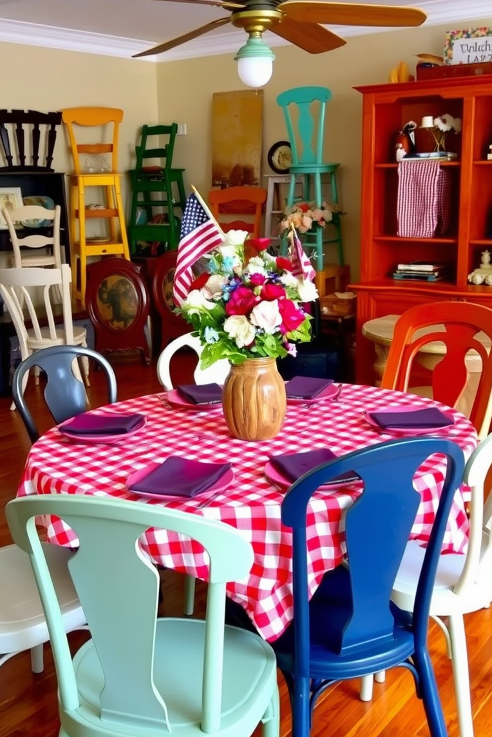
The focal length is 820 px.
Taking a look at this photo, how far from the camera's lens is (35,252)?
5899 mm

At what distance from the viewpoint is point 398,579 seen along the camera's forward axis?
1.92 m

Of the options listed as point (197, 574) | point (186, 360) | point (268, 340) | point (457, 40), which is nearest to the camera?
point (197, 574)

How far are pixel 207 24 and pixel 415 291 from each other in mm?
2764

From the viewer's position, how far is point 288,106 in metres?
5.68

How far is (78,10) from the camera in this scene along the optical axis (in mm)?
5112

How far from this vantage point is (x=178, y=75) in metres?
6.60

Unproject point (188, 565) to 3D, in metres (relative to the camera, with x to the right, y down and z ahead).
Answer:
(-0.12, 0.41, 1.73)

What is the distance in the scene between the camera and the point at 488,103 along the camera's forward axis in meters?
4.50

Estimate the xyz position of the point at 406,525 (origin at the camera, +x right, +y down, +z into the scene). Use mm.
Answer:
(329, 321, 1684)

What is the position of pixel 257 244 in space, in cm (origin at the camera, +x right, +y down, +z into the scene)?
(3, -32, 212)

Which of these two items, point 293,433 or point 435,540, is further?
point 293,433

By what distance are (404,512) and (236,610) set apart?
58 cm

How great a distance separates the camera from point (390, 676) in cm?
240

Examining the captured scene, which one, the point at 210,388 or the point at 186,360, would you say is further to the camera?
the point at 186,360

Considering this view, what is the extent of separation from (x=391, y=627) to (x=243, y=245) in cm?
100

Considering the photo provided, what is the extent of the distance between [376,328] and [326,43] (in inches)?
75.2

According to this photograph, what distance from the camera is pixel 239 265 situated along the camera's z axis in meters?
2.06

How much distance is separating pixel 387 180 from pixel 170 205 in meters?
1.96

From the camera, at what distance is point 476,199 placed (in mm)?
4560

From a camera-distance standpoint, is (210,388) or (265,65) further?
(210,388)

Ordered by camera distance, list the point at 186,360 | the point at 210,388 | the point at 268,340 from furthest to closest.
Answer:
the point at 186,360
the point at 210,388
the point at 268,340

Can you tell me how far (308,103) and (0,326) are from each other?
8.16ft
